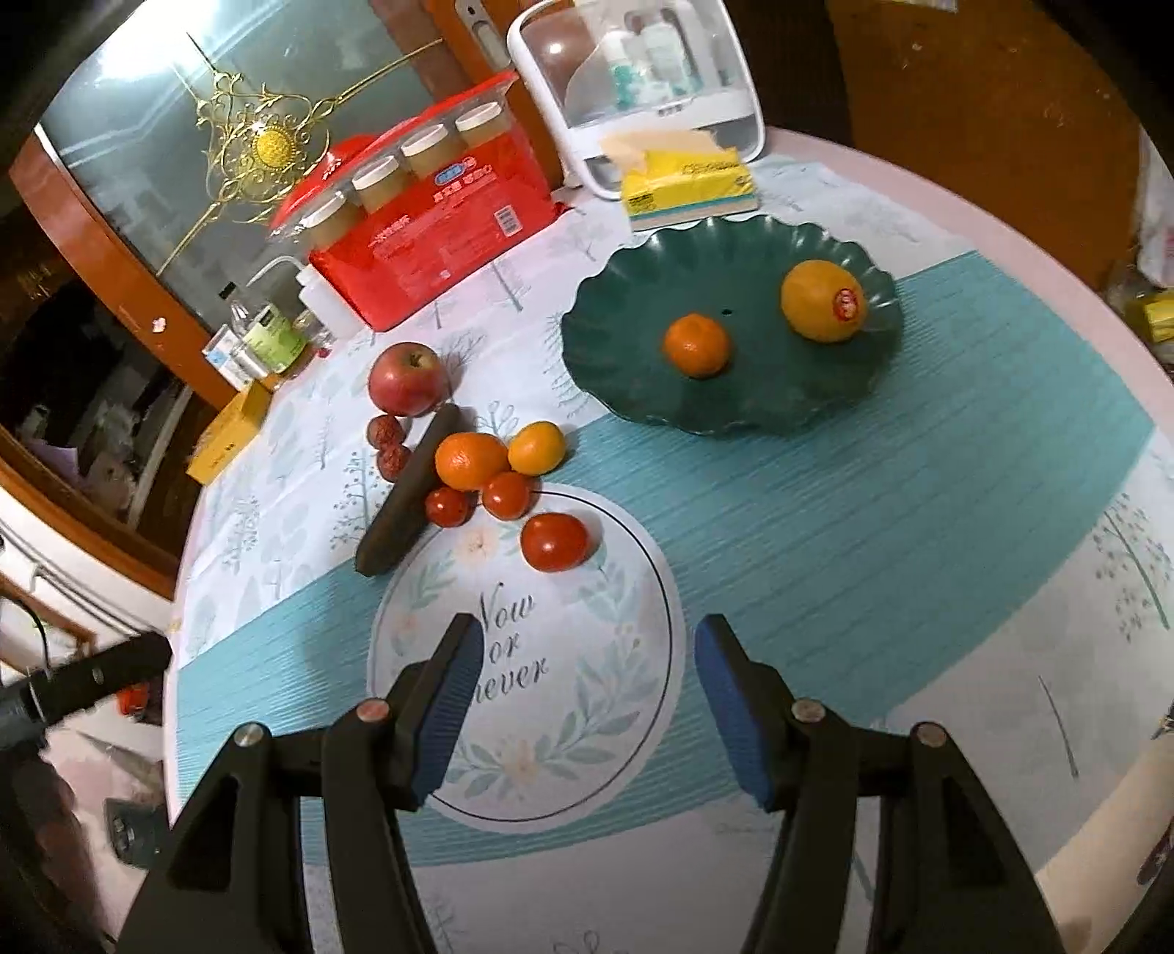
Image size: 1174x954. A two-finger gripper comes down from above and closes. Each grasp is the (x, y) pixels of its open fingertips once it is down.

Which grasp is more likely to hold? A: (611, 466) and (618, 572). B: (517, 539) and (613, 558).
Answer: B

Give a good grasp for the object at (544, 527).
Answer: [[526, 587], [599, 513]]

